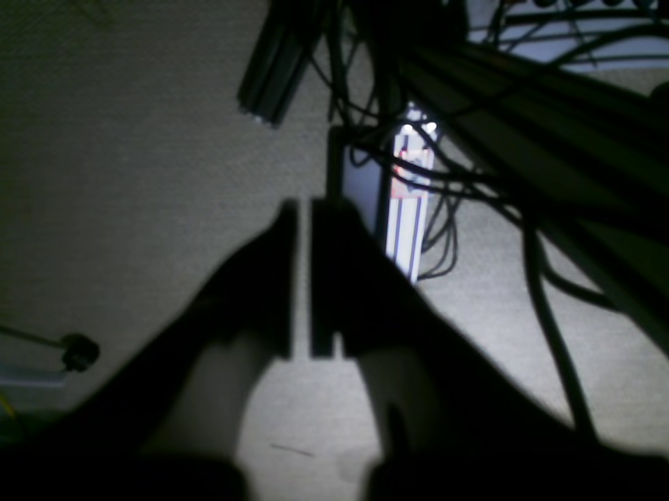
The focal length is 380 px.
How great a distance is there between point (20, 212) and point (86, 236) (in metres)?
0.118

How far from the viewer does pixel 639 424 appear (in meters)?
1.114

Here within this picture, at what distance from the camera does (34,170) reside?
626mm

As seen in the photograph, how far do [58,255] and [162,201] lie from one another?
0.263 m

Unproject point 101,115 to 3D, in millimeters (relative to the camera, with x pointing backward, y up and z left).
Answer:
(-583, 215, 369)

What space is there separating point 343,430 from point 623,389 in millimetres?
752

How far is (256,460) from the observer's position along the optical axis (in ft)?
3.565

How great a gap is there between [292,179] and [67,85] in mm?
371

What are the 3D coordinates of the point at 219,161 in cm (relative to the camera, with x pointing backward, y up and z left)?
(-62.6, 14.9, 19.2)

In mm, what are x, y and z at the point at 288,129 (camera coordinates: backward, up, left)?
(-605, 193, 75)

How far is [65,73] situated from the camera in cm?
55.1

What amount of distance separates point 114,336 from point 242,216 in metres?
0.458

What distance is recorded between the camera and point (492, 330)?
87.9 centimetres

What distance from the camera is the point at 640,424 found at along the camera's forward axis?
111.5 centimetres

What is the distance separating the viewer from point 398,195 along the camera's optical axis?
24.23 inches

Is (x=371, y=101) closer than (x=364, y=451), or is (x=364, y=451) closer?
(x=371, y=101)

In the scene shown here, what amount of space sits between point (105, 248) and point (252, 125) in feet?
1.272

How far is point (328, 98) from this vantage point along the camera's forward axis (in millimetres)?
580

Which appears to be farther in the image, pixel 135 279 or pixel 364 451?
pixel 364 451

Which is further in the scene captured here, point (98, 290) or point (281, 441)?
point (281, 441)

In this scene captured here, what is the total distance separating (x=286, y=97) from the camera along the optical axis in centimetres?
54.2

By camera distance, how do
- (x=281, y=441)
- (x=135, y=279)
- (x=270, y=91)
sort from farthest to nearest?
(x=281, y=441), (x=135, y=279), (x=270, y=91)

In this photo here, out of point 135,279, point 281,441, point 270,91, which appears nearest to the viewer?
point 270,91
